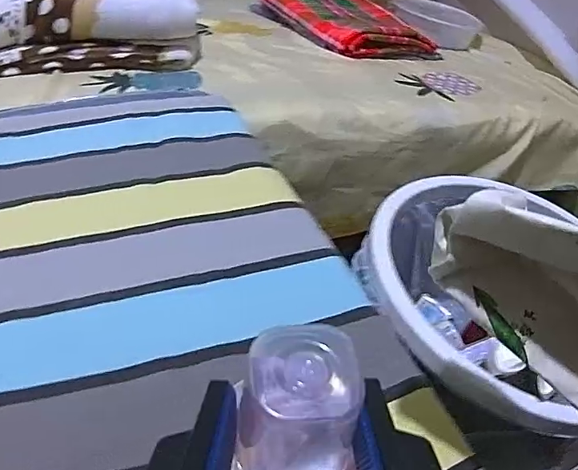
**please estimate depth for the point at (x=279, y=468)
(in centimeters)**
About 11.2 cm.

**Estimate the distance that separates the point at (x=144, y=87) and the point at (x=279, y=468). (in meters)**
They're about 0.615 m apart.

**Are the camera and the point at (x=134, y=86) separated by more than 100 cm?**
nope

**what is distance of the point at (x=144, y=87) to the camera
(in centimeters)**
Depth: 63.5 cm.

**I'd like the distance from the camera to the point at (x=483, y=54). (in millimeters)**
Its depth is about 1106 mm.

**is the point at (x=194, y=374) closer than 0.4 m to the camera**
yep

